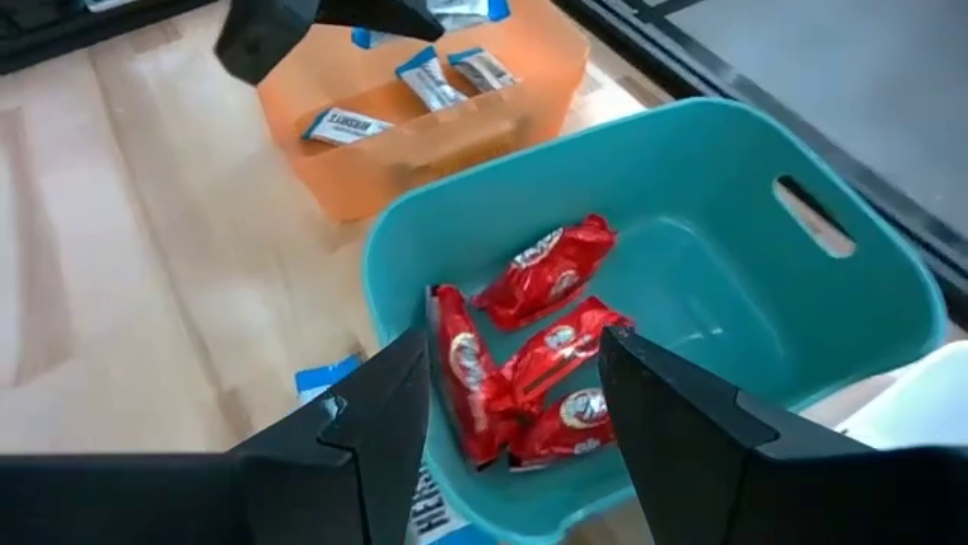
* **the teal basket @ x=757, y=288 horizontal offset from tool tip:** right: 13.6 centimetres
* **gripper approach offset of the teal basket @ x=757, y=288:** 14.7 centimetres
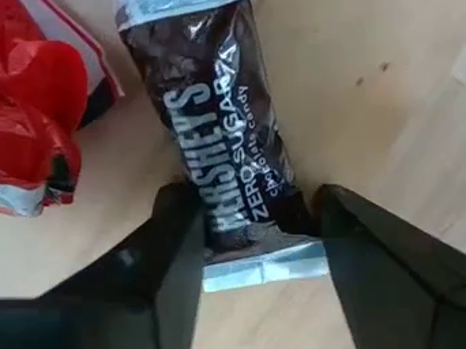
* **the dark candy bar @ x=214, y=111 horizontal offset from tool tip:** left: 1.4 centimetres
